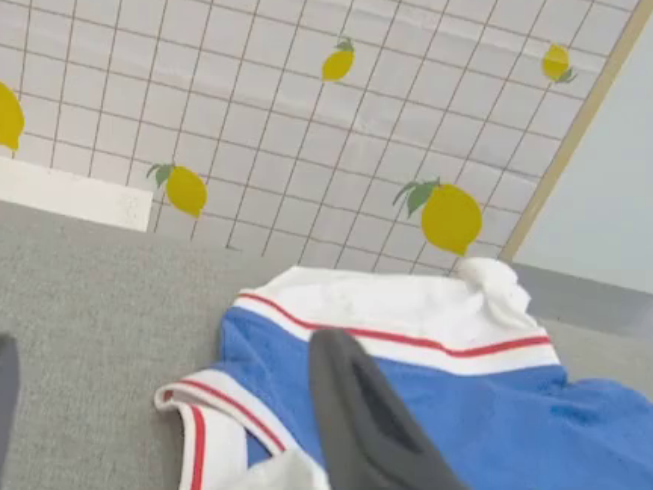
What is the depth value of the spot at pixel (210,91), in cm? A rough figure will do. 88 centimetres.
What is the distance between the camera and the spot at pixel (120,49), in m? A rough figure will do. 0.83 metres.
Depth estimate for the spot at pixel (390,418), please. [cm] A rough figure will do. 9 centimetres.
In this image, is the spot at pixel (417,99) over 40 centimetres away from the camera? Yep.
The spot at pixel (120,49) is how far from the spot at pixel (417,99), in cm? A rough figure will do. 35 centimetres.
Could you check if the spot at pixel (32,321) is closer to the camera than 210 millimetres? Nope.
